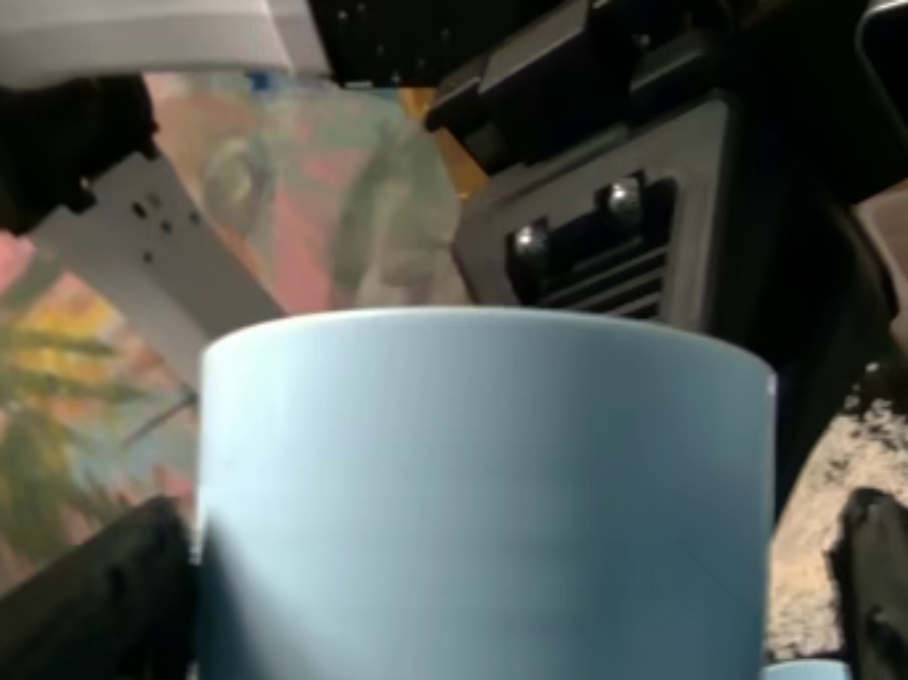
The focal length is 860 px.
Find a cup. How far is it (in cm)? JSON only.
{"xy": [484, 468], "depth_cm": 8.0}
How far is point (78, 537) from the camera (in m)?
1.425
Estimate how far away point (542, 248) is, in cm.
16.1
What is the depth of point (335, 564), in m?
0.081
